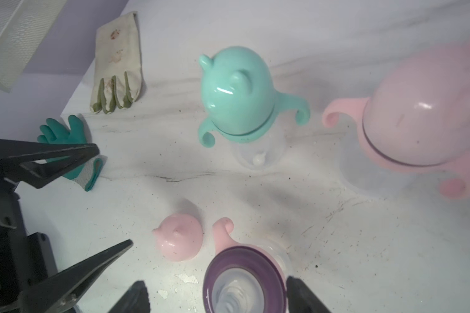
### Relative to the hand, does the pink bottle @ (447, 98) fall on the left or right? Reply in plain English.
Right.

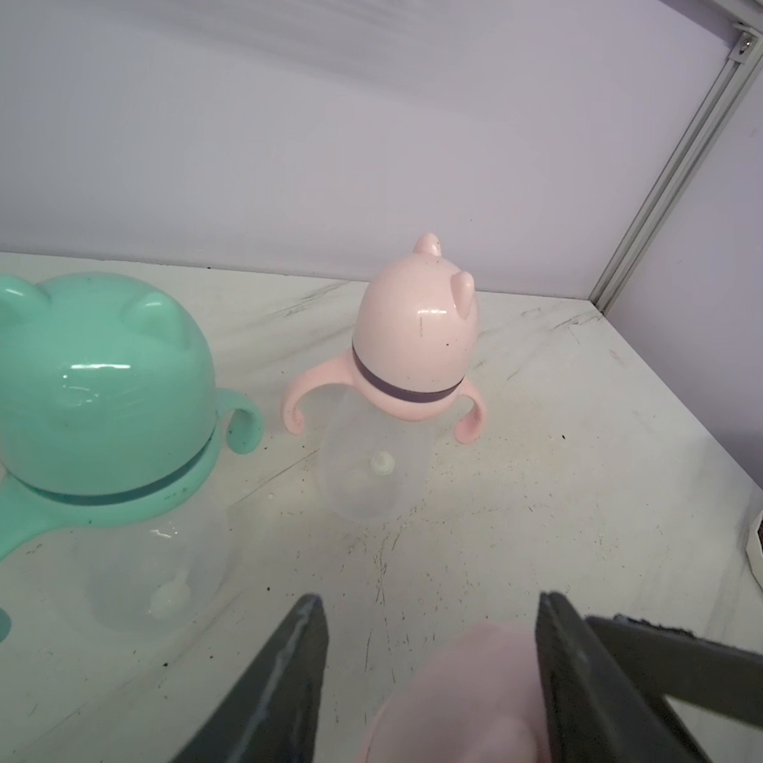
### Relative to the hand, does the pink bottle @ (404, 367) fall on the left or right? Reply in plain English.
Left.

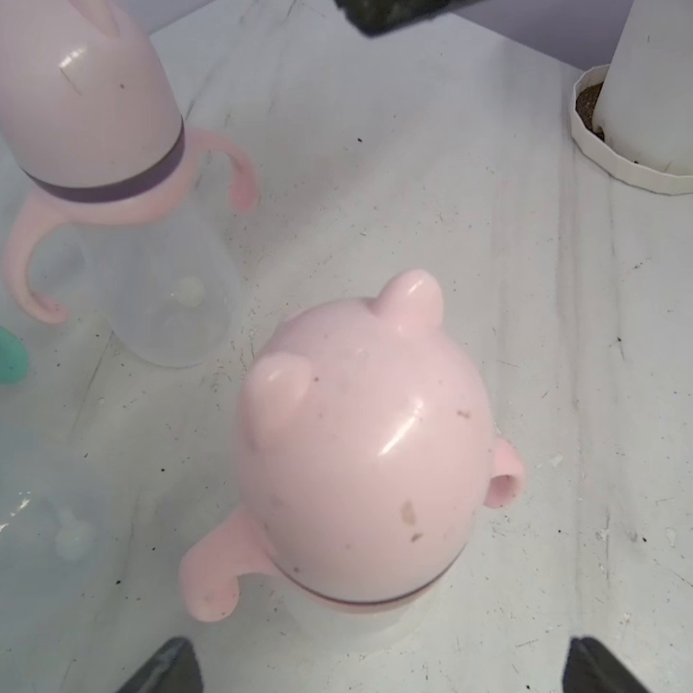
### Relative to the hand, does the pink bottle @ (71, 83) fall on the left or right? Reply in plain English.
Left.

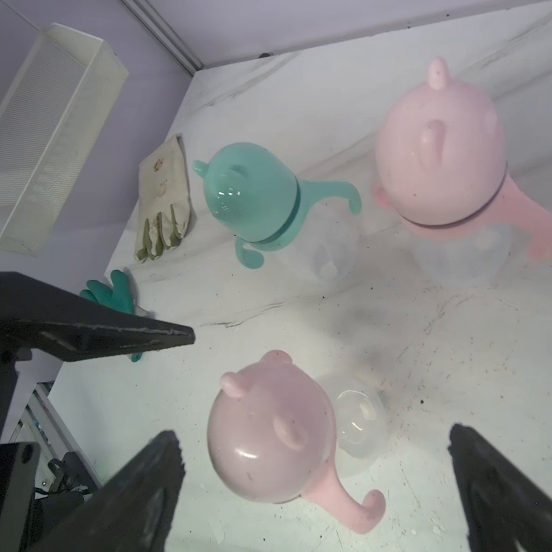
### Relative to the hand, does the pink bottle @ (273, 422) fall on the left or right? Reply in plain English.
Left.

